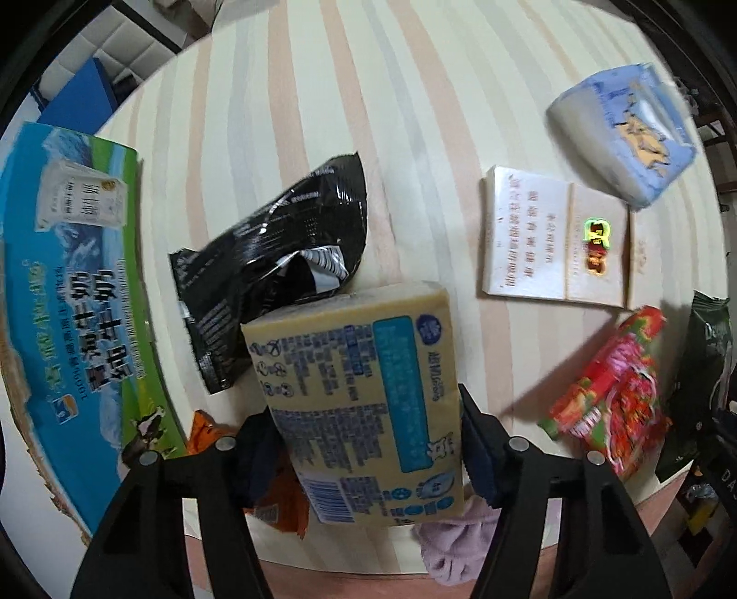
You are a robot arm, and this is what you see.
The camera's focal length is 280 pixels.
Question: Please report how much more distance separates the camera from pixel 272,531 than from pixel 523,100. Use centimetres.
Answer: 6.2

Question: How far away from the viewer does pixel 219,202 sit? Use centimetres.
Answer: 12.0

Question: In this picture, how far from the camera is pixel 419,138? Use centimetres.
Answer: 10.4

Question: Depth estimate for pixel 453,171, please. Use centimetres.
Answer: 10.4

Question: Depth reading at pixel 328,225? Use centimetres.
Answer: 10.4

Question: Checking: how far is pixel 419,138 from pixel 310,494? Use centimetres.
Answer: 15.3

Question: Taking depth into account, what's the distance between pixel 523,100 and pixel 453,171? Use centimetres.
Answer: 6.1

